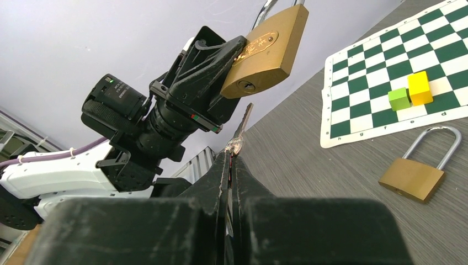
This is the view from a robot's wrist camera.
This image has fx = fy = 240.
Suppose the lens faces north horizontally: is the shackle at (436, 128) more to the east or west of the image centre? east
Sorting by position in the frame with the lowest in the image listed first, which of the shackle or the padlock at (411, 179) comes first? the padlock
